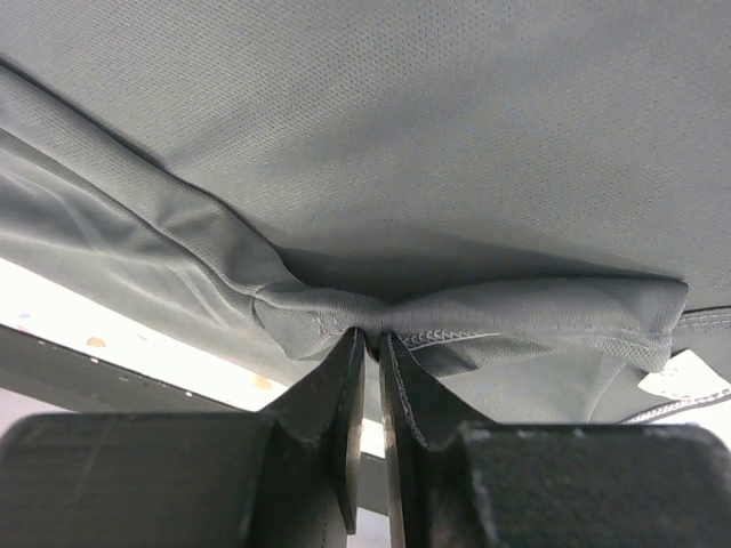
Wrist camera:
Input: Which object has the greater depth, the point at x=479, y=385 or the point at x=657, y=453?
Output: the point at x=479, y=385
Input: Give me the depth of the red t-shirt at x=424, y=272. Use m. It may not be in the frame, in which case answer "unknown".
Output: unknown
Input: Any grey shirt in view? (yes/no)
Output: yes
